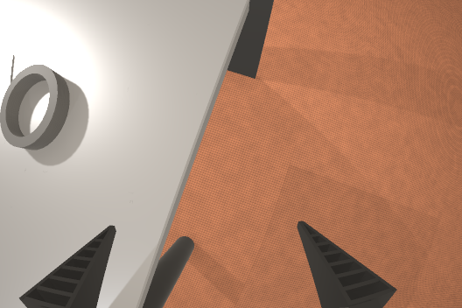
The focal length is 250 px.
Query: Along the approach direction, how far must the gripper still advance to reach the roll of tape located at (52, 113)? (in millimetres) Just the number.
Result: 130
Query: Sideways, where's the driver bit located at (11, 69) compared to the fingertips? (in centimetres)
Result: left: 27.2
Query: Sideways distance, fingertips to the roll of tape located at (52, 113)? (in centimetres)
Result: left: 15.7
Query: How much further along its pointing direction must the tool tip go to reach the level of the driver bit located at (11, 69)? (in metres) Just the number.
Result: 0.201
